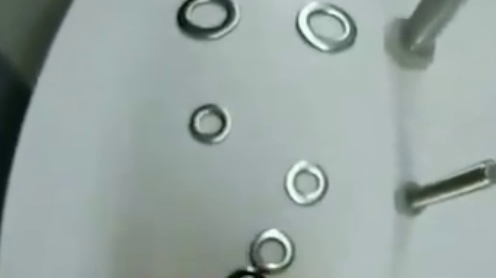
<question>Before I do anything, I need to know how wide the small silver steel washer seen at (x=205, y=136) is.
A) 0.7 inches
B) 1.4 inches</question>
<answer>A</answer>
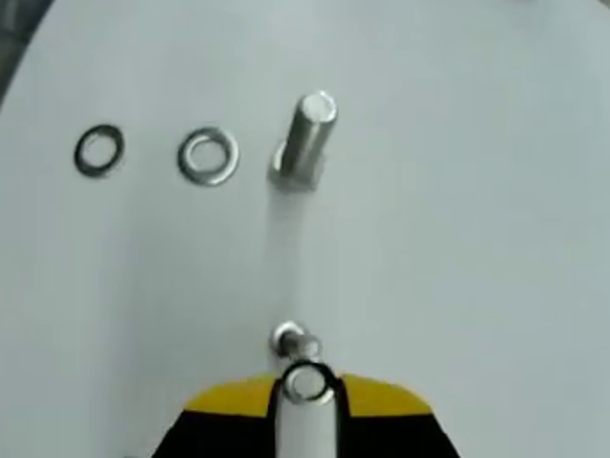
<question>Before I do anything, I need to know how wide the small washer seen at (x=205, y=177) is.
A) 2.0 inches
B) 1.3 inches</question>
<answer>B</answer>
